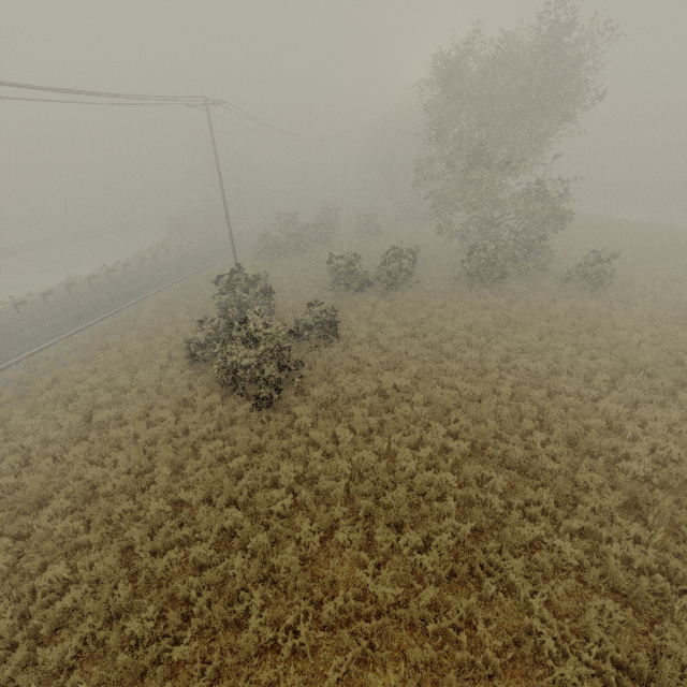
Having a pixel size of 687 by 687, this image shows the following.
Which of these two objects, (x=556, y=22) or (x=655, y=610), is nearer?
(x=655, y=610)

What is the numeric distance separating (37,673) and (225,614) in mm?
3440

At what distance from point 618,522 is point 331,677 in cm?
686

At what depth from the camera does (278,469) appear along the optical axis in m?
10.0

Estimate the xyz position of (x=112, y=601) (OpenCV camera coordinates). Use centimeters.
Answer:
(-457, 510, 679)

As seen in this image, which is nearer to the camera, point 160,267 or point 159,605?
point 159,605

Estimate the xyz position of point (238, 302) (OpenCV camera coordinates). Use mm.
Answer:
(-5289, -2089, 17359)

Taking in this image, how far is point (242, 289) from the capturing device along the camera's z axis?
18.0m

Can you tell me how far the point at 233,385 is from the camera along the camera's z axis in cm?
1343

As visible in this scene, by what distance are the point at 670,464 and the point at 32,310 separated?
112 ft

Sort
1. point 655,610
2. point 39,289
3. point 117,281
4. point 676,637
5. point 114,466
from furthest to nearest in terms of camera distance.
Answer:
point 39,289 → point 117,281 → point 114,466 → point 655,610 → point 676,637

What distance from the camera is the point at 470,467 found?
9180mm

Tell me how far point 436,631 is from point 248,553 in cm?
399

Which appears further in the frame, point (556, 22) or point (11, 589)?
point (556, 22)

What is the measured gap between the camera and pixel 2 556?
791 cm

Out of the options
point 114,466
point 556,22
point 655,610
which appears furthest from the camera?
point 556,22

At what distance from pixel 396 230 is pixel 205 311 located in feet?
84.0

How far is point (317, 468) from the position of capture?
9.63 metres

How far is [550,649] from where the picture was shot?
584cm
